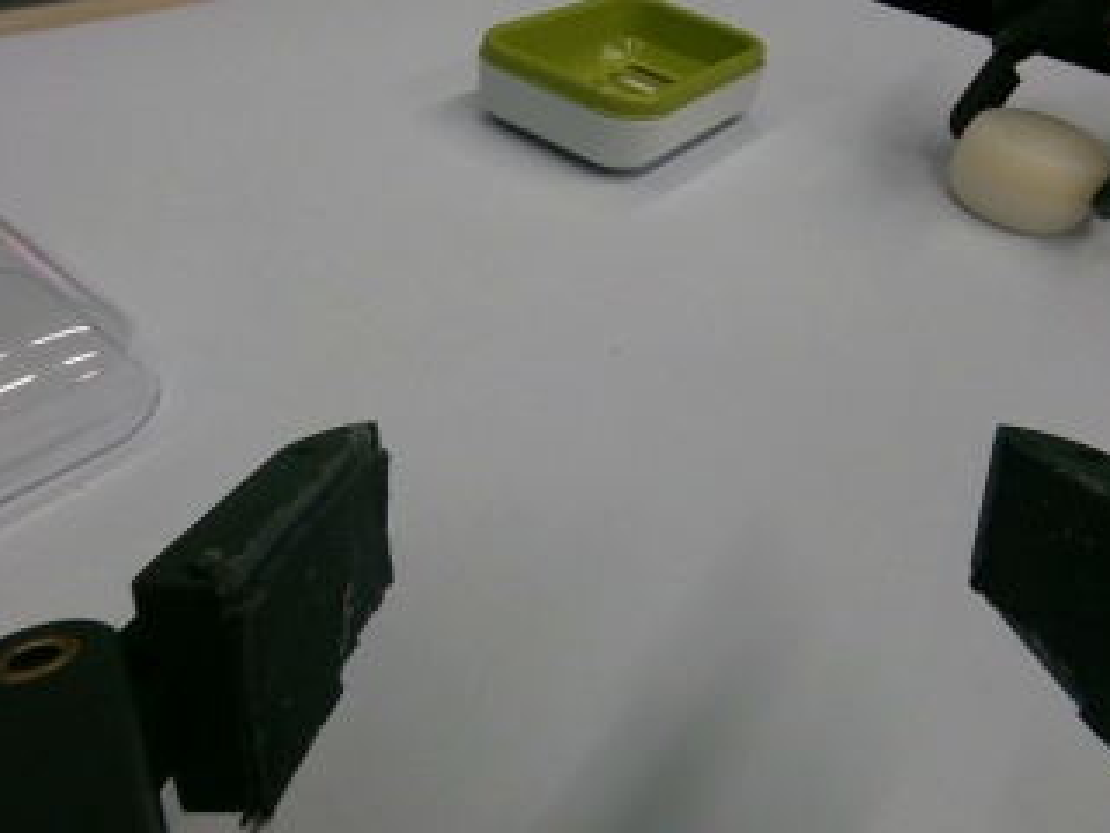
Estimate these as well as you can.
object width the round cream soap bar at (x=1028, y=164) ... 2.4 inches
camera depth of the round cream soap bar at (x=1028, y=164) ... 13.0 inches
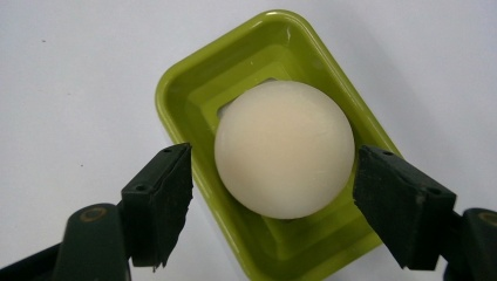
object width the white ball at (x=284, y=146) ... 2.4 inches
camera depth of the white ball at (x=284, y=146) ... 4.3 inches
